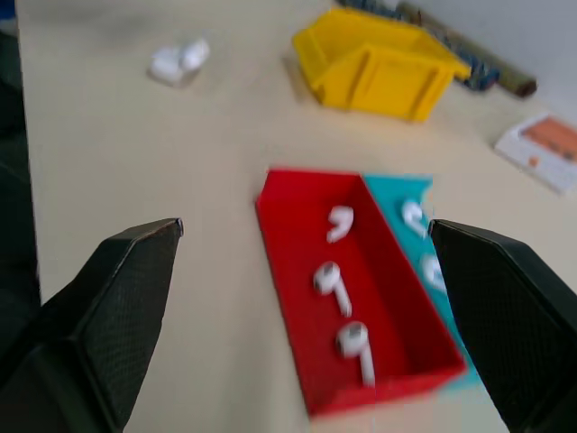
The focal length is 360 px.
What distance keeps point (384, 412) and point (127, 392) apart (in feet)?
0.529

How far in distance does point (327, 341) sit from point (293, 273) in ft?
0.158

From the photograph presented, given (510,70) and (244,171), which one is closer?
(244,171)

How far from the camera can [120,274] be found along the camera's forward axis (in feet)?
0.211

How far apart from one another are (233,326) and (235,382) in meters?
0.031

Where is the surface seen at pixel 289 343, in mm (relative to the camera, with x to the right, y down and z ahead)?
(4, 73, 202)

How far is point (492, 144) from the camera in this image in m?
0.482

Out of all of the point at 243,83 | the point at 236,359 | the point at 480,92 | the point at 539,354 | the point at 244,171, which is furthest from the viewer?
the point at 480,92

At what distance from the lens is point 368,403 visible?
0.181 m

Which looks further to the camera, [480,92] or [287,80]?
[480,92]

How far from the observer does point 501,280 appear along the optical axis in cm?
7.0

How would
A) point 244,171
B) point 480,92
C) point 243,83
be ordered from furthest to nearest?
point 480,92, point 243,83, point 244,171

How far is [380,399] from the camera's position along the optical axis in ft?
0.592

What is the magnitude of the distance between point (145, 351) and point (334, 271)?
0.165 metres

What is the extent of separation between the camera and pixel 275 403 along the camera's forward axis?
17.8 centimetres

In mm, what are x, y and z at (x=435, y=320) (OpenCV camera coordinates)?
(85, 58, 196)

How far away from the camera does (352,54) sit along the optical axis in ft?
1.178

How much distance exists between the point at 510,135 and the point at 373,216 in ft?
1.084

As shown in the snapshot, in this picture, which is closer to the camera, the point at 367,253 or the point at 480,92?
the point at 367,253

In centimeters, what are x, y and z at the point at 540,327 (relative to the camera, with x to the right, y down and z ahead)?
(4.4, 1.9, 6.0)

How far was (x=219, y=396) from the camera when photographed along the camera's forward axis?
0.173m

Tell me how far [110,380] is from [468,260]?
7.8cm

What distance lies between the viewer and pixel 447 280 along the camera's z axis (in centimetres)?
9.3
